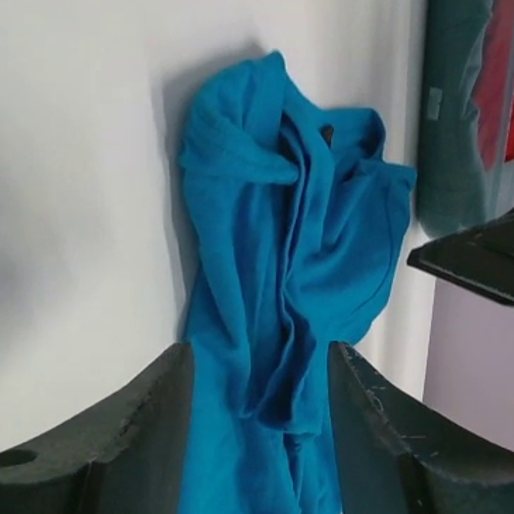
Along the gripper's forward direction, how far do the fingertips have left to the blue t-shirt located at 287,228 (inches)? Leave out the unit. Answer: 3.3
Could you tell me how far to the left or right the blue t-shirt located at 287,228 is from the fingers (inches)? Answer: 0.5 to the right
